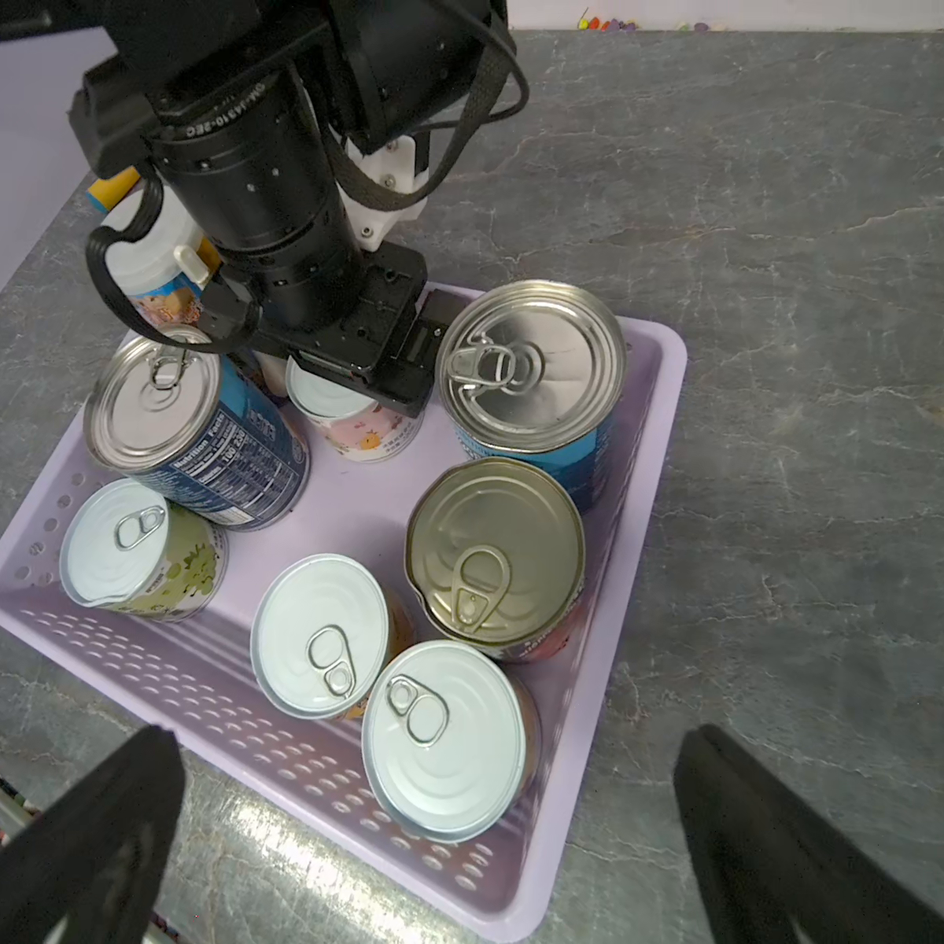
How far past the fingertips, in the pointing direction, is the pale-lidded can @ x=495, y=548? Still 11.5 cm.
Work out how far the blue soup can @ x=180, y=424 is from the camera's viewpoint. Estimated at 27.6 cm.
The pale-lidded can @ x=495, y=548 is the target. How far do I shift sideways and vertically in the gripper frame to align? Shift 2.8 cm right and 3.8 cm down.
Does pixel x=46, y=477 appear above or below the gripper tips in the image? Pixel x=46, y=477 appears above the gripper tips in the image.
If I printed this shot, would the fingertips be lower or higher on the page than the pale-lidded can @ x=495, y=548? In the shot, the fingertips appear lower than the pale-lidded can @ x=495, y=548.
